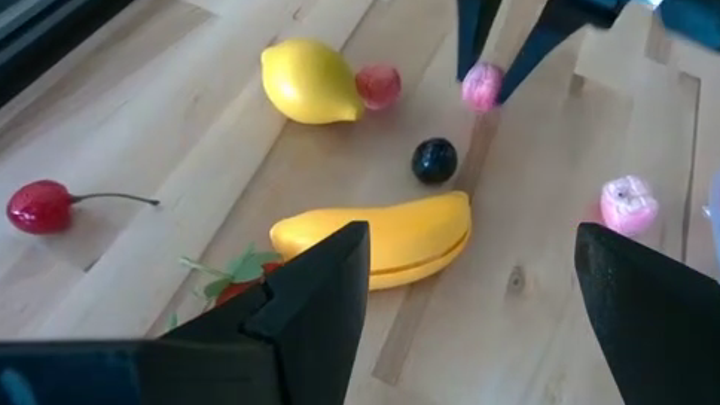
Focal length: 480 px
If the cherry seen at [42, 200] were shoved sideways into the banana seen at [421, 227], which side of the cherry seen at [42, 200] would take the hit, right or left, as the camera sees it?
Right.
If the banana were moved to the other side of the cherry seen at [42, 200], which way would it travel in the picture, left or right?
Left.
